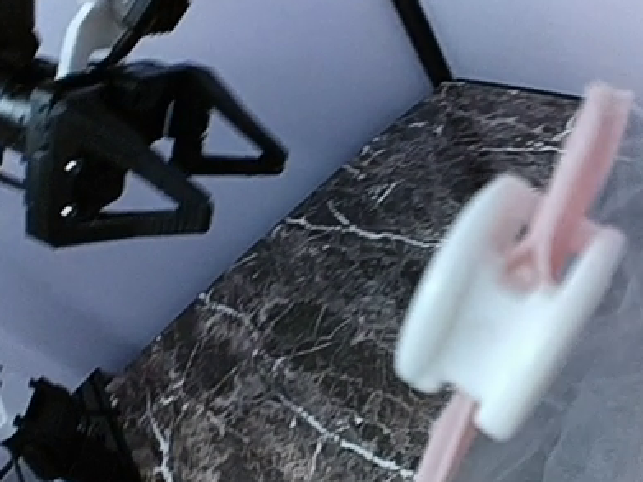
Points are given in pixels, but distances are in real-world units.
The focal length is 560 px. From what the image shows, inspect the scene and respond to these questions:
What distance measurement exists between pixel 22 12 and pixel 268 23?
54.3cm

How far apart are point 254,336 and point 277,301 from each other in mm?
52

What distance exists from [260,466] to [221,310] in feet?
0.852

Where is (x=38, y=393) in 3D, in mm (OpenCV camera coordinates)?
(-290, 147, 509)

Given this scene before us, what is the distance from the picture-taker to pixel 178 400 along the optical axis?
2.069 feet

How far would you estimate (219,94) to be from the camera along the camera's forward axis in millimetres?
307

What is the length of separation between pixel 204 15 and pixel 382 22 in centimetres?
29.4

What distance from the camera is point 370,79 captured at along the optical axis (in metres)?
0.875

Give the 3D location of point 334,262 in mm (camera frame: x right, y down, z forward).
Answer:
(16, 25, 670)

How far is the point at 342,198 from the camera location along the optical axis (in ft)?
2.517

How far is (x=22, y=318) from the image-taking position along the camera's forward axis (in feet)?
2.264

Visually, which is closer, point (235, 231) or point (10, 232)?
point (10, 232)

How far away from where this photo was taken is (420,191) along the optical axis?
688 millimetres

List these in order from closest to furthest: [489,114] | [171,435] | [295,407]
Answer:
[295,407], [171,435], [489,114]

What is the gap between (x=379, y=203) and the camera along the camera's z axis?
71.3 cm

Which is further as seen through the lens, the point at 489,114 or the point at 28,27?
the point at 489,114

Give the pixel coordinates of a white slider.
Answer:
(510, 301)

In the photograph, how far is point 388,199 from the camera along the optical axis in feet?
2.330
